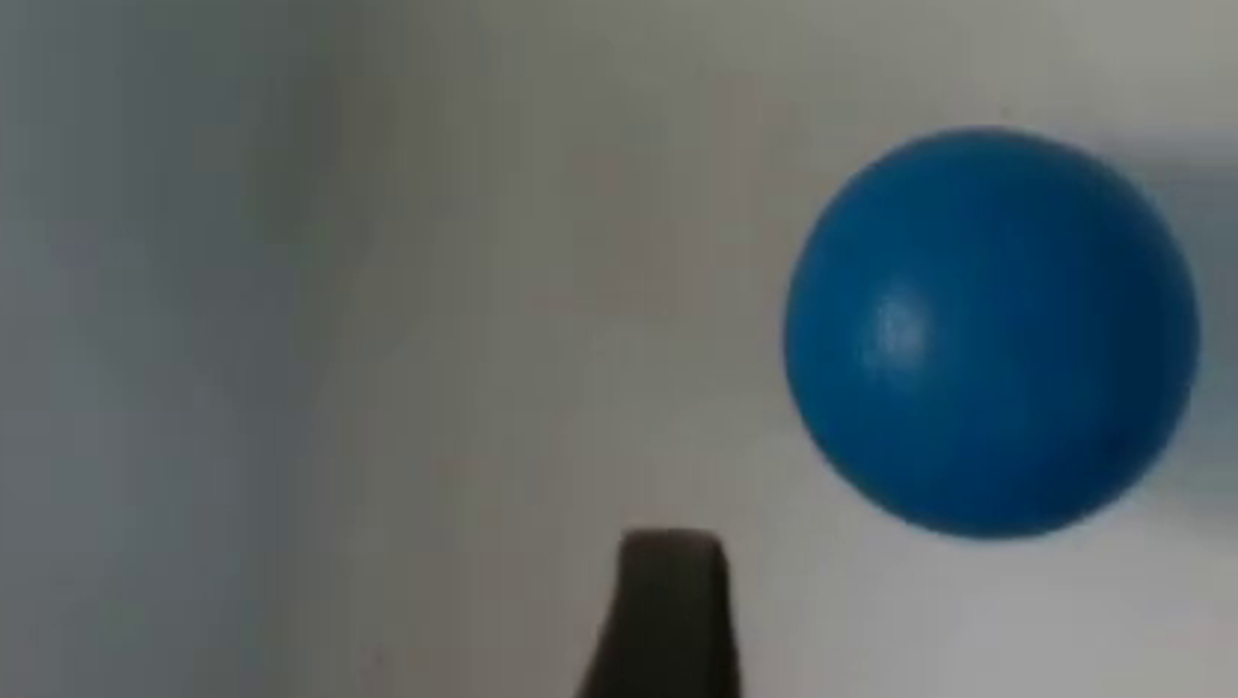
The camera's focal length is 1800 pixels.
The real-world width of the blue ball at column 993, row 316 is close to 4.3cm.
